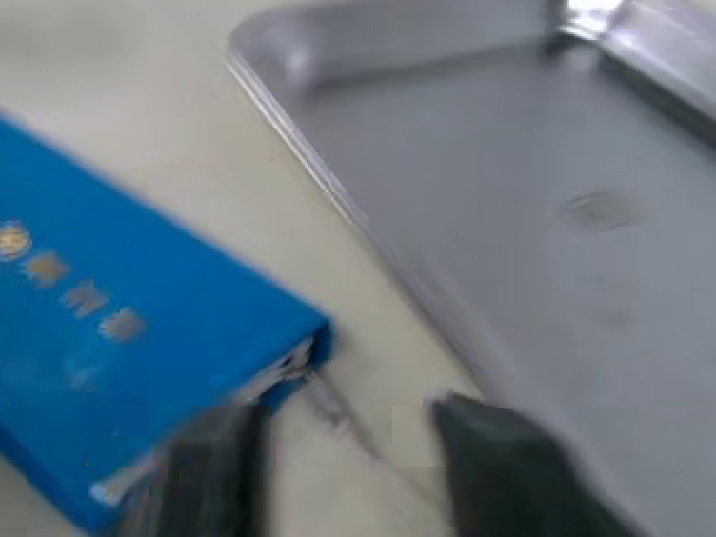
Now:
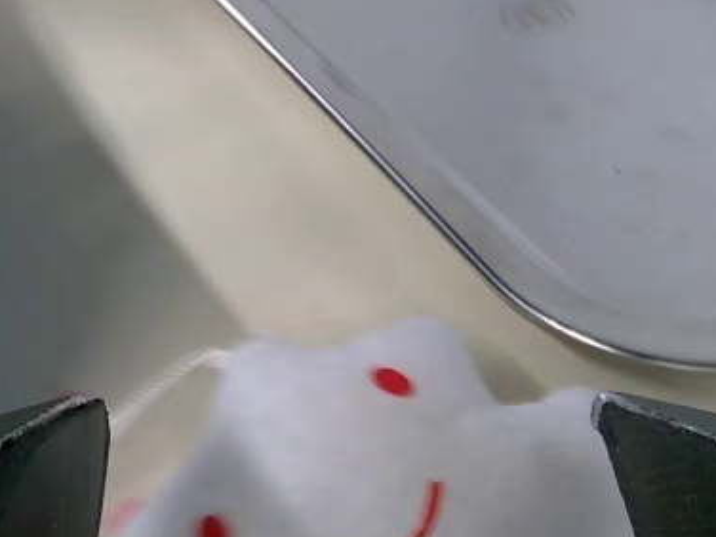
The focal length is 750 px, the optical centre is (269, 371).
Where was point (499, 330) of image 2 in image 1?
hidden
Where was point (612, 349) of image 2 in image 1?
hidden
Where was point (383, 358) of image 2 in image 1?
moved
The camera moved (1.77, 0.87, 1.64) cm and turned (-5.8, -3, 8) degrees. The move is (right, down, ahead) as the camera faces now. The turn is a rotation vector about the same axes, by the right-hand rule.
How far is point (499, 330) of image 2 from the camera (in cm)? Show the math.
Same point in image 1: hidden, so can't triangulate
Depth by eye: about 17.3 cm
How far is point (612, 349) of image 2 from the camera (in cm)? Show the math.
Same point in image 1: hidden, so can't triangulate
Depth by eye: about 16.1 cm
